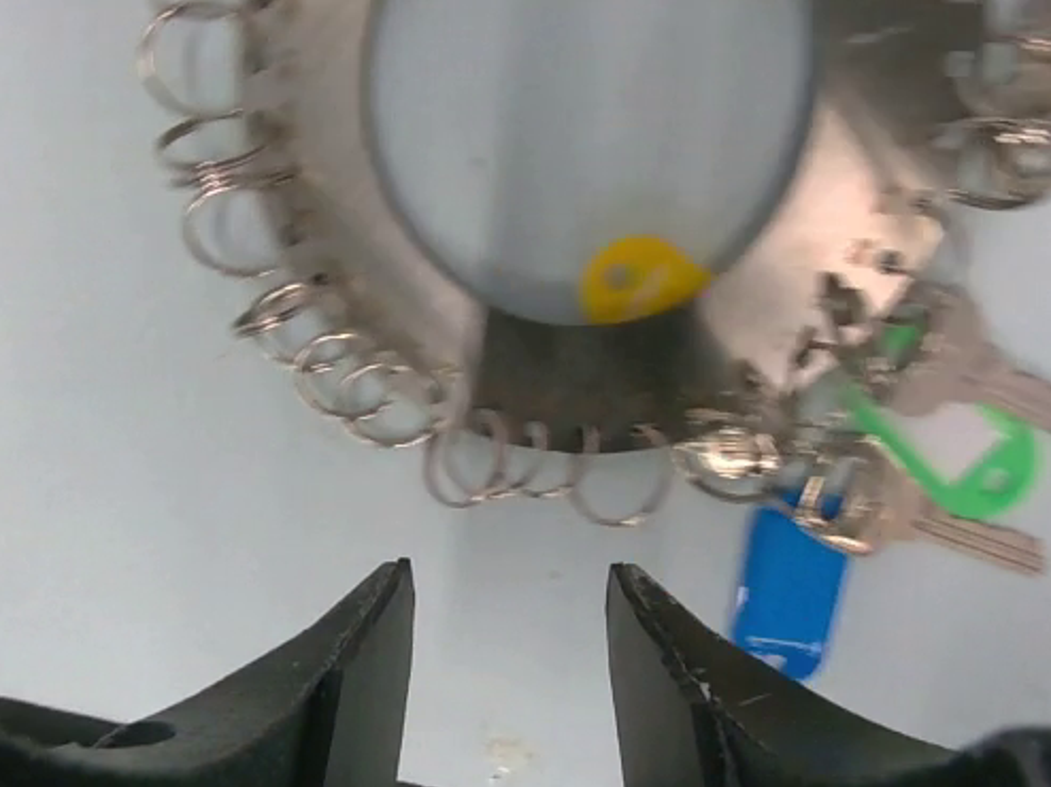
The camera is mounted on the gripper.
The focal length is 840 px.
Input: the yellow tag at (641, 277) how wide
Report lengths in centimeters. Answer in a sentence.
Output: The estimated width of the yellow tag at (641, 277) is 1.6 cm.
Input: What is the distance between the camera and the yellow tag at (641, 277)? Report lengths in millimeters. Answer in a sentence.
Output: The yellow tag at (641, 277) is at a depth of 170 mm.
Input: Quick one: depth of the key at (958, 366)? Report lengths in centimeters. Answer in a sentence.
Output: The key at (958, 366) sits 16.6 cm from the camera.
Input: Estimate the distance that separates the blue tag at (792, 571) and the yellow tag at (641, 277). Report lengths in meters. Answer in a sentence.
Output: Measured point to point, the blue tag at (792, 571) and the yellow tag at (641, 277) are 0.073 m apart.
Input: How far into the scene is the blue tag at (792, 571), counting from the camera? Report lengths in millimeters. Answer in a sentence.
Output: In this image, the depth of the blue tag at (792, 571) is roughly 185 mm.
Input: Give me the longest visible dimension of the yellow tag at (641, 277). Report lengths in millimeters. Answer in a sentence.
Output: Measured along its longest side, the yellow tag at (641, 277) is about 23 mm.
